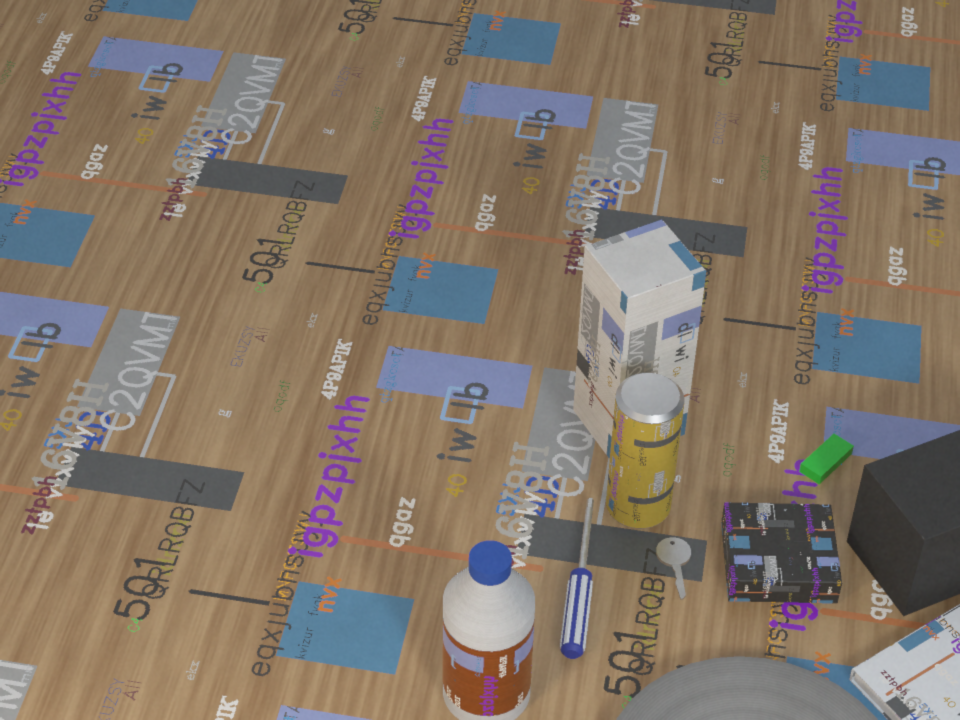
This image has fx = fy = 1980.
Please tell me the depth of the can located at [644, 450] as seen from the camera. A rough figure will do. 5 feet.
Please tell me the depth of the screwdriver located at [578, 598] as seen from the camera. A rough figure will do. 5 feet.
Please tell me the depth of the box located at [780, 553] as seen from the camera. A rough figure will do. 5 feet.
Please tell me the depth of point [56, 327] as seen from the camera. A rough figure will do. 6 feet.
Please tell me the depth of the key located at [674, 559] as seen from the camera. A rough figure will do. 5 feet.
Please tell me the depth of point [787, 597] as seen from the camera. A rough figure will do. 5 feet.
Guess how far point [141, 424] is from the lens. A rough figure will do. 5 feet.
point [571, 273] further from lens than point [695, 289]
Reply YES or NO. YES.
